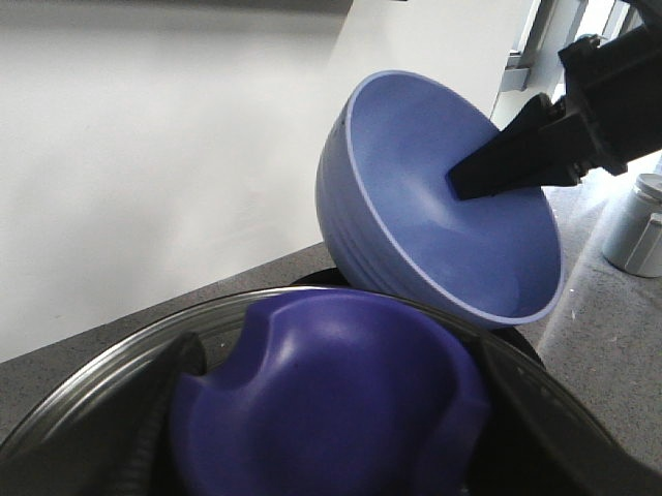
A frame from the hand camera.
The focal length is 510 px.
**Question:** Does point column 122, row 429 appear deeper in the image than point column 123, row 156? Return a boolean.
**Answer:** false

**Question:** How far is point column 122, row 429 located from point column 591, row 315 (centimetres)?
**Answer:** approx. 64.3cm

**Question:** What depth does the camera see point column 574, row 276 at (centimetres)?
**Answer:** approx. 69.0cm

